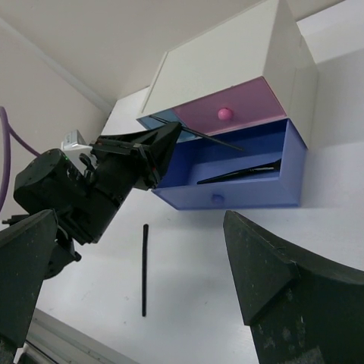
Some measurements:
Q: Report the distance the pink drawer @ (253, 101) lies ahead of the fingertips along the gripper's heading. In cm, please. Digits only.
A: 24.7
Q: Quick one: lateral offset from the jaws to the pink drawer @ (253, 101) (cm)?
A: 13.9 to the right
